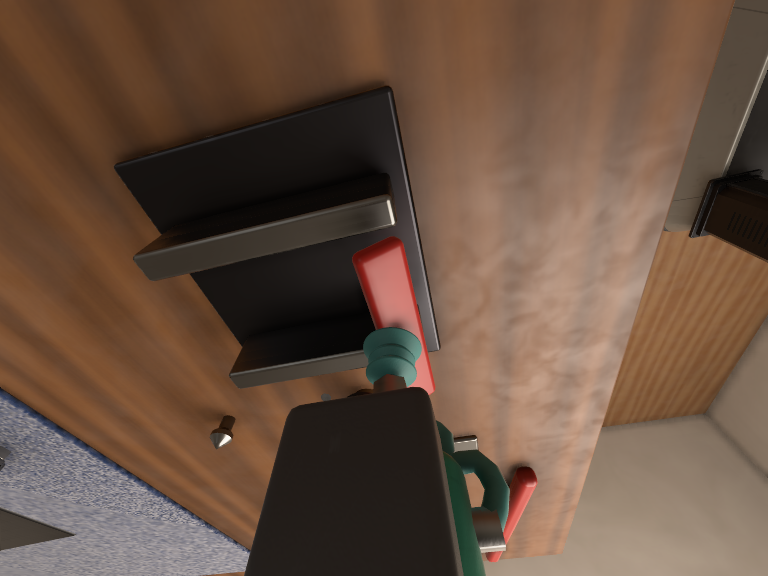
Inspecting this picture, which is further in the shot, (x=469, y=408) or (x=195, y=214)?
(x=469, y=408)

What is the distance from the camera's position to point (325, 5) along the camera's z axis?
128 mm

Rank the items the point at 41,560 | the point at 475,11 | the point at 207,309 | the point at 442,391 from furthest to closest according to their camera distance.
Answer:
the point at 41,560 → the point at 442,391 → the point at 207,309 → the point at 475,11

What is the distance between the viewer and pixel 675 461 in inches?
58.45

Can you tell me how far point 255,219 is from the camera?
0.15 m

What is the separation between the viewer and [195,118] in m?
0.15

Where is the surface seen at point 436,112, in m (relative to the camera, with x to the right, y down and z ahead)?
(0.026, -0.087, 0.152)

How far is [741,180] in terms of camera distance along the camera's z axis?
647mm

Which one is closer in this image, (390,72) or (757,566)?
(390,72)

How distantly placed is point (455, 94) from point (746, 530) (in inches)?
83.48

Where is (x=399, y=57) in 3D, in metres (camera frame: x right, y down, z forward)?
(0.007, -0.105, 0.139)

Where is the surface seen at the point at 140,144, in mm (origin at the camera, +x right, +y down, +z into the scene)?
(-126, -74, 158)

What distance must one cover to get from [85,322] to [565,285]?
1.148 feet

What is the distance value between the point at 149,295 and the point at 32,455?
0.29m

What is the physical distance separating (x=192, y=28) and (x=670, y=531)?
2.09 metres

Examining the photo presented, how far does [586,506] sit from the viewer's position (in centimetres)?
142.8

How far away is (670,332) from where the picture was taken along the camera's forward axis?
4.180 ft

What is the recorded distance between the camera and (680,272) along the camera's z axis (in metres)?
1.10

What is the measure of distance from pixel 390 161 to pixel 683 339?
173.3cm

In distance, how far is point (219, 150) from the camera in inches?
6.05

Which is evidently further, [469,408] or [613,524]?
[613,524]

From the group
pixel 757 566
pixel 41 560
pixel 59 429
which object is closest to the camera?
pixel 59 429

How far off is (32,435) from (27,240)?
0.24 m
